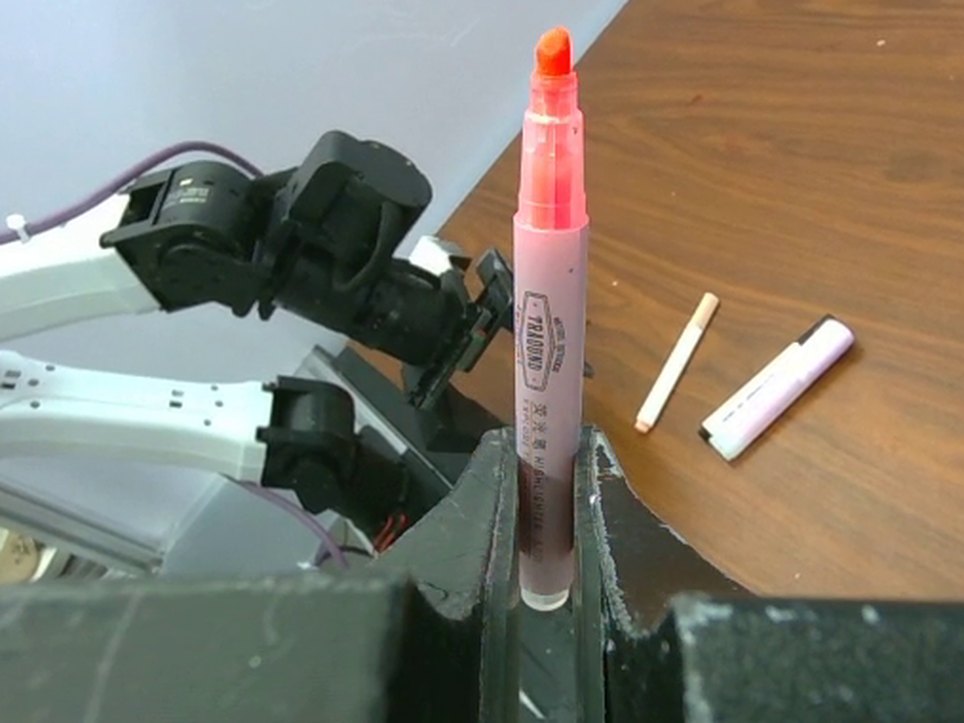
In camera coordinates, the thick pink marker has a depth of 0.107 m.
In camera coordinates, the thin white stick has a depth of 0.575 m.
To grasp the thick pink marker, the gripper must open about 0.011 m.
